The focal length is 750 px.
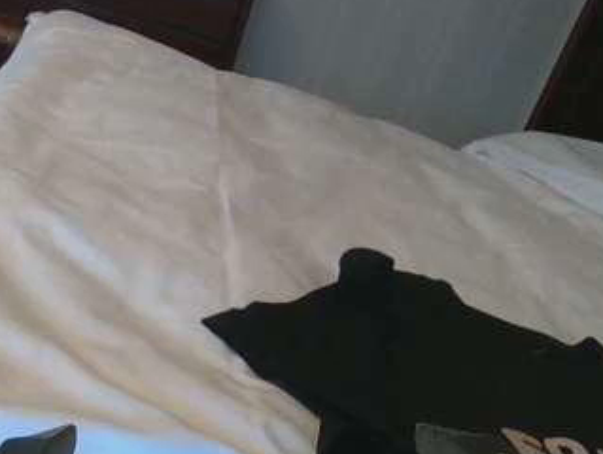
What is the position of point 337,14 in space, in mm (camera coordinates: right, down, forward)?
(157, -980, 3553)

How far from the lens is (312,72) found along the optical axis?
363.3 cm

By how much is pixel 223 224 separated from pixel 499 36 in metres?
3.277

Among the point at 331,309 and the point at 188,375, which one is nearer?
the point at 188,375

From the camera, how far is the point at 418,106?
3.788 meters

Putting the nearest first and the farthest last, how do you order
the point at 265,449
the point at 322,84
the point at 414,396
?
the point at 265,449, the point at 414,396, the point at 322,84

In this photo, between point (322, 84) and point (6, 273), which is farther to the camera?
point (322, 84)

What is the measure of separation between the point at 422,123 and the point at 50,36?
268.8 centimetres

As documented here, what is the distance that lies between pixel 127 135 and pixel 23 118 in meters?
0.127

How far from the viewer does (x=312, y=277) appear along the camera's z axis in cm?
69.4

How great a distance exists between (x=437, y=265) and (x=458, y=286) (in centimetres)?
4.8

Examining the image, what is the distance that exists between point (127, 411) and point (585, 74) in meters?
3.643

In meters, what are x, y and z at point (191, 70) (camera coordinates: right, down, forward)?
(-0.207, -0.292, 1.404)

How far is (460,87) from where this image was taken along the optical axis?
3.787 metres

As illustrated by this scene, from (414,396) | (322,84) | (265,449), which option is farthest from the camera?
(322,84)

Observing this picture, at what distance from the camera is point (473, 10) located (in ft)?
12.000

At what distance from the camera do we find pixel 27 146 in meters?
0.777

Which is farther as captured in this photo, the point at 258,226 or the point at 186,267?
the point at 258,226

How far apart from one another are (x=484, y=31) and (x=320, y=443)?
3.543 metres

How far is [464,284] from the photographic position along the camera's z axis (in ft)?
2.716

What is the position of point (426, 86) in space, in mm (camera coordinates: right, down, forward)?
(592, -677, 3754)

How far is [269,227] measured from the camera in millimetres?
771

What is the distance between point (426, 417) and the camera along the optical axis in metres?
0.533
